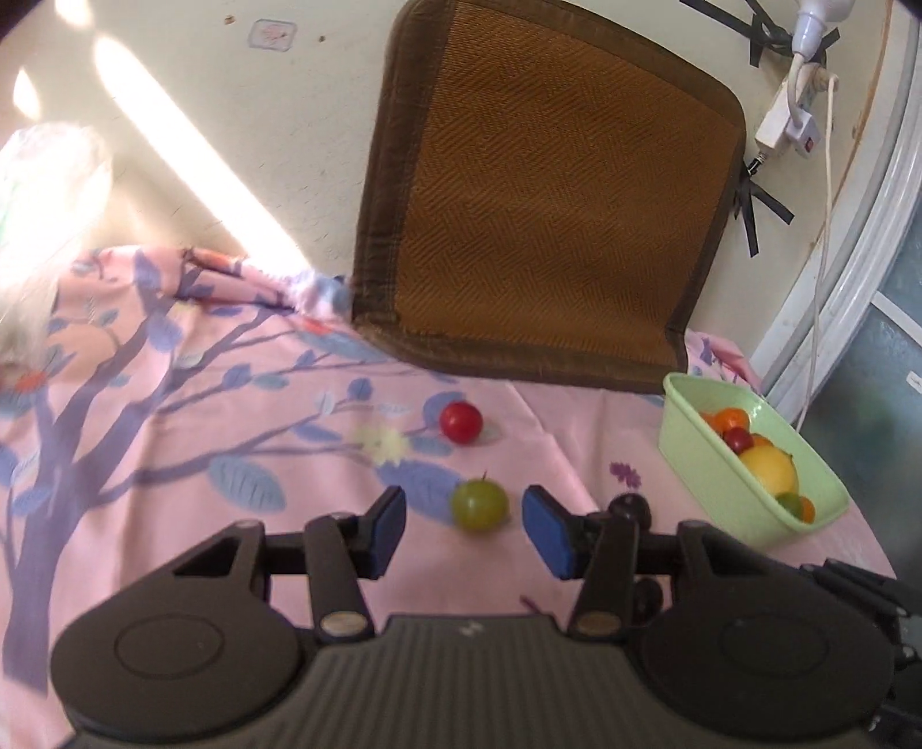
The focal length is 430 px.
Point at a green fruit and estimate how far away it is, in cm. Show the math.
Position in the image: (478, 503)
Opposite edges: (451, 509), (508, 500)
Size in the image = √((508 − 451)² + (509 − 500)²) = 58 px
Real size ≈ 2.7 cm
Depth = focal length × real size ÷ size in the image = 430 × 2.7 ÷ 58 = 20.0 cm
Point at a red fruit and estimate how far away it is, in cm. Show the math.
Position in the image: (459, 419)
Opposite edges: (442, 410), (479, 434)
Size in the image = √((479 − 442)² + (434 − 410)²) = 44 px
Real size ≈ 2.5 cm
Depth = focal length × real size ÷ size in the image = 430 × 2.5 ÷ 44 = 24.4 cm
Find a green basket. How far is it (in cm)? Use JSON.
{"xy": [725, 487], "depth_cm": 25.4}
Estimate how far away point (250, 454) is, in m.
0.190
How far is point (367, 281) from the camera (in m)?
0.350
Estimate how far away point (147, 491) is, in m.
0.147
